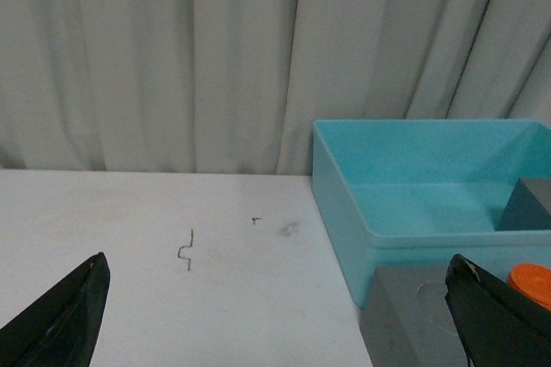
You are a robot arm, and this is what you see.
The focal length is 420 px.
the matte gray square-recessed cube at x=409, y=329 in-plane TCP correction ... Right by 0.117 meters and down by 0.174 meters
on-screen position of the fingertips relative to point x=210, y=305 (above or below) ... Above
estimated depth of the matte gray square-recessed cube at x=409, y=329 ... 0.293 meters
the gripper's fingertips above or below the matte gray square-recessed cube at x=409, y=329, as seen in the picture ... Above
